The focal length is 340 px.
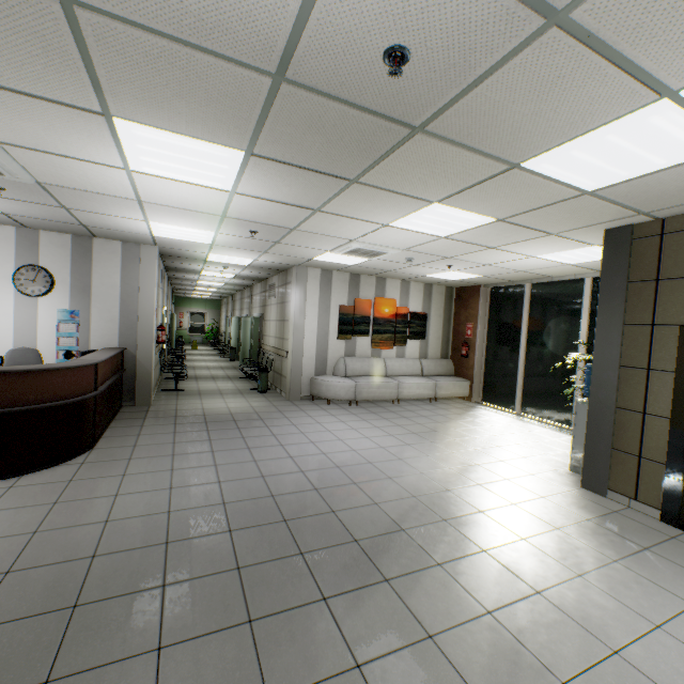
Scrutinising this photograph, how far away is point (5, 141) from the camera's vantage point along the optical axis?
2.96m

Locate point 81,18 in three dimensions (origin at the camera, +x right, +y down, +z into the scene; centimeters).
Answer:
(-127, -158, 167)

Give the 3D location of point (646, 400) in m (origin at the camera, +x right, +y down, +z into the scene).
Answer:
(3.43, 0.66, 3.85)

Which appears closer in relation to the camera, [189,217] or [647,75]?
[647,75]

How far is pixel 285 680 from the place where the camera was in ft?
5.89

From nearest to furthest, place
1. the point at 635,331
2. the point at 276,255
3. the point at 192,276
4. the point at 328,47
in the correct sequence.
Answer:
the point at 328,47, the point at 635,331, the point at 276,255, the point at 192,276

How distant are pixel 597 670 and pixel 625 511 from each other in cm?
256

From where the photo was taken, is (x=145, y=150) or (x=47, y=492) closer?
(x=145, y=150)

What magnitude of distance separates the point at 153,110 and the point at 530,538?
4709 millimetres

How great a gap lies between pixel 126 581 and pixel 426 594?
211 cm

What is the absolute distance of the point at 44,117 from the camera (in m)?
2.55

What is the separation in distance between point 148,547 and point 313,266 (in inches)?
259

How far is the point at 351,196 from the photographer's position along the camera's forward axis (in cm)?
371

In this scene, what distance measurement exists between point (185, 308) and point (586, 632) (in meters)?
25.1

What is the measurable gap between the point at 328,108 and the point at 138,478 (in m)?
4.17

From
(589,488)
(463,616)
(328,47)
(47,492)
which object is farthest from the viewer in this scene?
(589,488)

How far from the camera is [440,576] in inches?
104

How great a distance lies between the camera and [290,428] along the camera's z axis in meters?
6.17

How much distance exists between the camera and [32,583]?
2328 mm

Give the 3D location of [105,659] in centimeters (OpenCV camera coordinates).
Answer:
(-127, 171, 184)

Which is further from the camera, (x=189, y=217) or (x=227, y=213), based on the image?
(x=189, y=217)

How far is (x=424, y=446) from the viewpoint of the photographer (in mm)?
5637

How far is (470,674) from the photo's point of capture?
1.88m
